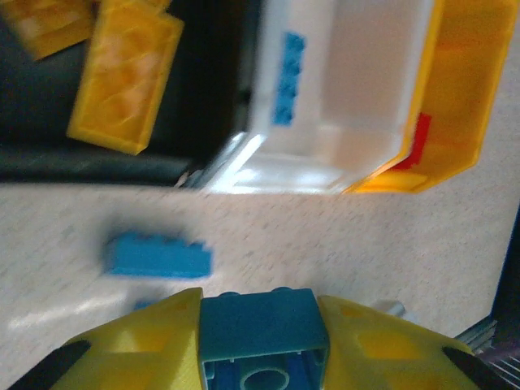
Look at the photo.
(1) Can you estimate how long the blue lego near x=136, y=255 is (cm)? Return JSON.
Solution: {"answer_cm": 6.4}
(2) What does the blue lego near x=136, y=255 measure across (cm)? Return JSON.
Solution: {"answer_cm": 2.5}
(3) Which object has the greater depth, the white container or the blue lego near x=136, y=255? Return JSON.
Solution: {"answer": "white container"}
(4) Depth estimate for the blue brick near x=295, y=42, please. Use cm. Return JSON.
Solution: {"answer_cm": 21.6}
